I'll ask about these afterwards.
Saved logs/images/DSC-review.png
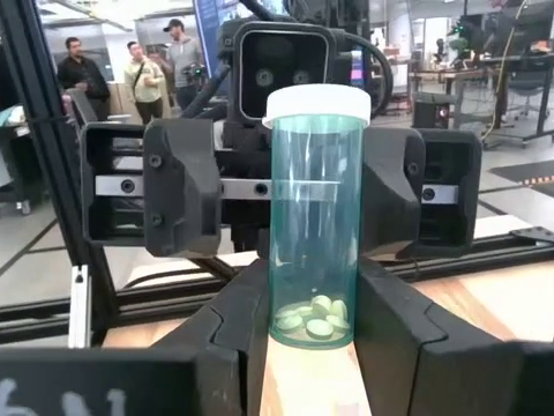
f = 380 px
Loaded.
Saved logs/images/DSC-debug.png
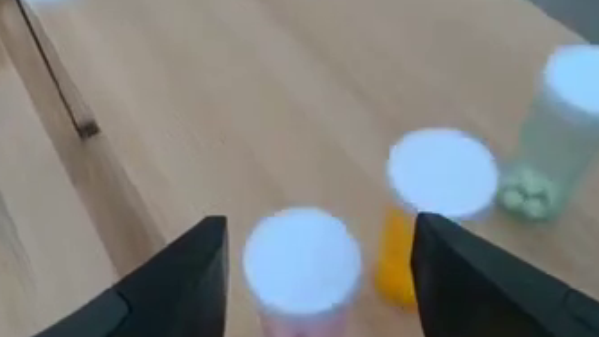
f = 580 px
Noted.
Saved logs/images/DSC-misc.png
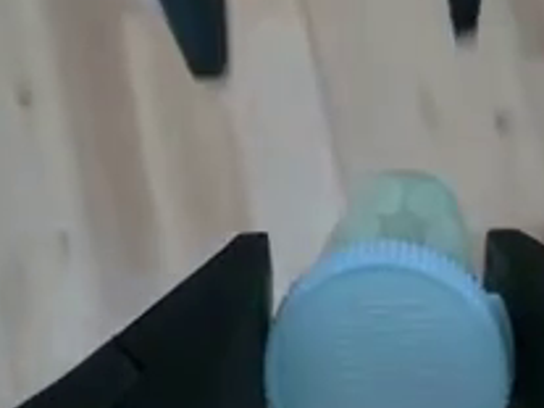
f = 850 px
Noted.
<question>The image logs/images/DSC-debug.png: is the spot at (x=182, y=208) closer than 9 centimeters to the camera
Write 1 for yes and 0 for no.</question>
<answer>0</answer>
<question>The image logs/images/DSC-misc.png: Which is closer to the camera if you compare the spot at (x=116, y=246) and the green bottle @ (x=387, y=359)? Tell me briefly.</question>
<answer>The green bottle @ (x=387, y=359) is closest.</answer>
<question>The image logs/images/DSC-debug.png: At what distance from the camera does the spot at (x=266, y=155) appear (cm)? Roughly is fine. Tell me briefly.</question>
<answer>22 centimeters.</answer>
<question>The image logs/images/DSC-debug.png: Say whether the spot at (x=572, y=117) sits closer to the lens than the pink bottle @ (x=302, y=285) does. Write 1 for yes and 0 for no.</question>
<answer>0</answer>
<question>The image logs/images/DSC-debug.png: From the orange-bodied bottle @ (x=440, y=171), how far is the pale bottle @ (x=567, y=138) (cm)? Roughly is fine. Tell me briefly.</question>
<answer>Somewhere around 5 centimeters.</answer>
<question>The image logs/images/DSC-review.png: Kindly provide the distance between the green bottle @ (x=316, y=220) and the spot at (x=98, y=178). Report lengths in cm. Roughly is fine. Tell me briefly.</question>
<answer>About 12 centimeters apart.</answer>
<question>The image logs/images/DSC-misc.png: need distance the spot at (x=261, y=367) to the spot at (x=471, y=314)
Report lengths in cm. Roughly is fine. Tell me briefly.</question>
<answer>Around 2 centimeters, point to point.</answer>
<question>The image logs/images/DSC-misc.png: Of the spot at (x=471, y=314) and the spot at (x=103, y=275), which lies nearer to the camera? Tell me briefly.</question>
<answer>Should be the spot at (x=471, y=314).</answer>
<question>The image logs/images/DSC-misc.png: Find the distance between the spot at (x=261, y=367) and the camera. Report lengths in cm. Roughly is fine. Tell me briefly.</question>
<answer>9 centimeters.</answer>
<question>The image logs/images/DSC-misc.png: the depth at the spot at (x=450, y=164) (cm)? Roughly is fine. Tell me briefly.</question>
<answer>Its depth is about 39 centimeters.</answer>
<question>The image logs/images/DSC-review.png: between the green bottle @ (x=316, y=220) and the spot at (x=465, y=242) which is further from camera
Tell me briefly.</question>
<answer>Probably the spot at (x=465, y=242).</answer>
